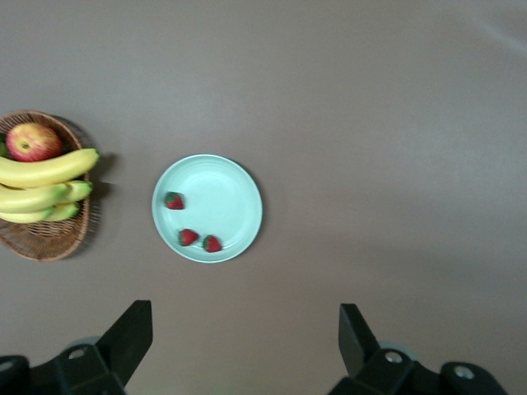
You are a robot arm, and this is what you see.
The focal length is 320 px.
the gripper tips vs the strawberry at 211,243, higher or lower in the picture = lower
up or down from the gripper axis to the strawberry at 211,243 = down
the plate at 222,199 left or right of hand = left
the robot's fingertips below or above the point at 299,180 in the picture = below
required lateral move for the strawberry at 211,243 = left
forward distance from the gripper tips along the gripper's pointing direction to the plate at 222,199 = 0.427 meters
